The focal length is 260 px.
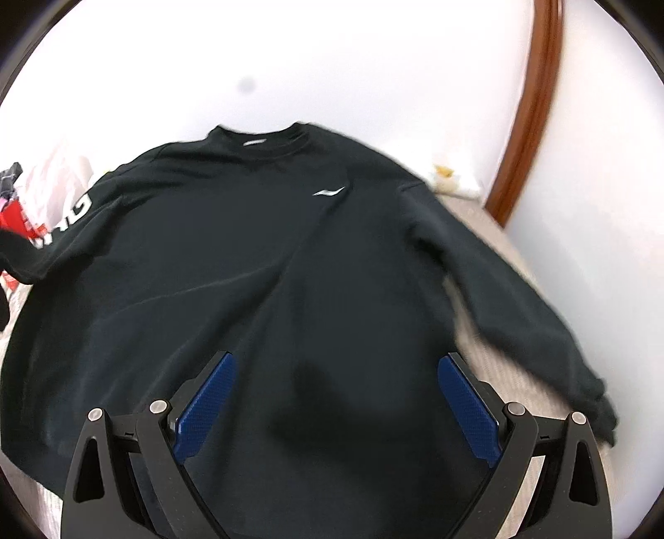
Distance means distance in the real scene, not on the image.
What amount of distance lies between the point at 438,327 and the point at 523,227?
459 mm

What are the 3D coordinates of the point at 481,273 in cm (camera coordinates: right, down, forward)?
(17.5, -1.0, 26.9)

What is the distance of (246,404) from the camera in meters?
0.149

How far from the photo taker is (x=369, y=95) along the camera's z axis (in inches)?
15.77

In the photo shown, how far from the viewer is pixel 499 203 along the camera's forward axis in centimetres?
51.8

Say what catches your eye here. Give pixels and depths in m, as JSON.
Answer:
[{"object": "sweatshirt", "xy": [257, 265], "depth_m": 0.246}]

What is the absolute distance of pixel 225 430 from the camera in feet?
0.435

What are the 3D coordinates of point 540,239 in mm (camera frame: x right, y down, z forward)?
(448, -94, 418)

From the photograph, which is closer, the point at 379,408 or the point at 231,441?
the point at 231,441

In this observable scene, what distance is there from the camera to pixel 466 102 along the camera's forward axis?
40.0 cm

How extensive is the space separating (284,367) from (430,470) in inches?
5.10

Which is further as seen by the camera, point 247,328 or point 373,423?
point 247,328

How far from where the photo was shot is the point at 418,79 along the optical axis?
0.372 m

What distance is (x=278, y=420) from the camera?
0.146 meters

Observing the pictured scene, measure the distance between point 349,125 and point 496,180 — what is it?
1.244ft

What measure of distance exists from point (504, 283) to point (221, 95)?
0.591 m

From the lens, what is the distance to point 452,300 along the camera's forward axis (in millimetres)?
251

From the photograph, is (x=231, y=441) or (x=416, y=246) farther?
(x=416, y=246)
